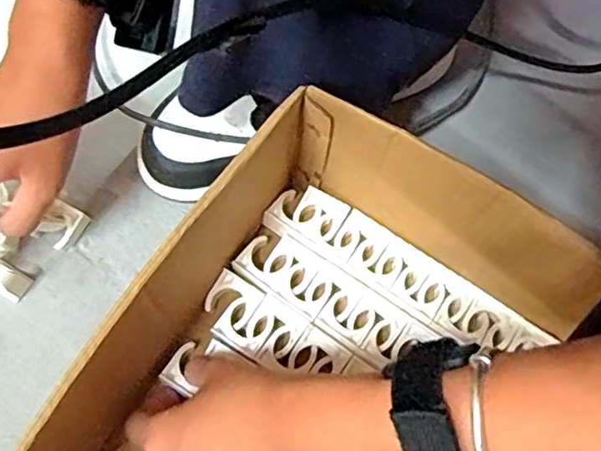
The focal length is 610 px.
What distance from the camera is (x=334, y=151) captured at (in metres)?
0.366

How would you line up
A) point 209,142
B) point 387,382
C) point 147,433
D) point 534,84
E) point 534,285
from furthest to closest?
point 534,84
point 209,142
point 534,285
point 147,433
point 387,382

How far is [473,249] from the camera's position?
376mm

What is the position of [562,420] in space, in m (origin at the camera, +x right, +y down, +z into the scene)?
(0.079, 0.059, 0.190)

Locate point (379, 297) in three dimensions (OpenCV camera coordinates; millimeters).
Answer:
(51, 46, 398)

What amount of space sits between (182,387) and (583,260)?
235 mm

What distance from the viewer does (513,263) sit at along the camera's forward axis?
35.8cm

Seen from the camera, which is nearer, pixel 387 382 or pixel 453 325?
pixel 387 382

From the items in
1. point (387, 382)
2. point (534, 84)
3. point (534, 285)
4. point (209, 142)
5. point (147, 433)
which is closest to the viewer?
point (387, 382)

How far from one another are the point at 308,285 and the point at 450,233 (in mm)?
95

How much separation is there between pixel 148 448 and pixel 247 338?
103mm

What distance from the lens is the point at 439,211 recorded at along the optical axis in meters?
0.363

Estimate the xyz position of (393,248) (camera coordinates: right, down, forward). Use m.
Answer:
(0.061, 0.015, 0.408)

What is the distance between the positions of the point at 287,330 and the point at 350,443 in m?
0.151

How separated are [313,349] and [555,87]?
291 mm

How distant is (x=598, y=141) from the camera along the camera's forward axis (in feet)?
1.559

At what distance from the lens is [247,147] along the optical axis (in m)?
0.314

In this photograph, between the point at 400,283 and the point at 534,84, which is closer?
the point at 400,283

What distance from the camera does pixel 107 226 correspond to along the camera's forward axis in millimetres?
421

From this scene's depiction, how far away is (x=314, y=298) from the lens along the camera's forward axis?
393mm

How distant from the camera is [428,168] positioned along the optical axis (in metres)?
0.334

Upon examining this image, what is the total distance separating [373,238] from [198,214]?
150 millimetres

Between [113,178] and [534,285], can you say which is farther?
[113,178]
